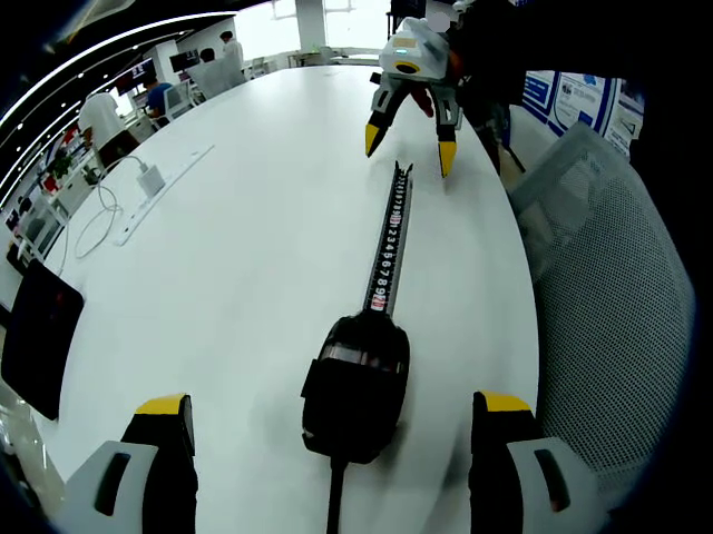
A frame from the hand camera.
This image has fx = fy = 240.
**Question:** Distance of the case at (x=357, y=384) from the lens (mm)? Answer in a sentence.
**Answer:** From where the picture was taken, the case at (x=357, y=384) is about 91 mm away.

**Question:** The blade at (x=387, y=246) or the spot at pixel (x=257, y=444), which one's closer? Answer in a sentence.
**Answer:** The nearer to the camera, of the spot at pixel (x=257, y=444) and the blade at (x=387, y=246), is the spot at pixel (x=257, y=444).

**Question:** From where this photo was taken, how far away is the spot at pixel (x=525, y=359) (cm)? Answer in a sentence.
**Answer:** The estimated depth of the spot at pixel (x=525, y=359) from the camera is 16.7 cm.

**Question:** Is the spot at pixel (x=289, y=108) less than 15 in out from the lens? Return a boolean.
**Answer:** false

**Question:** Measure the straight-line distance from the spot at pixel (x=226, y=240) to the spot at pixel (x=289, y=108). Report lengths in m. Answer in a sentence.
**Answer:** The straight-line distance between the spot at pixel (x=226, y=240) and the spot at pixel (x=289, y=108) is 0.497 m.

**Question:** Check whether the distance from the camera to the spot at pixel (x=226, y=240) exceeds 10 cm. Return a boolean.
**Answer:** true

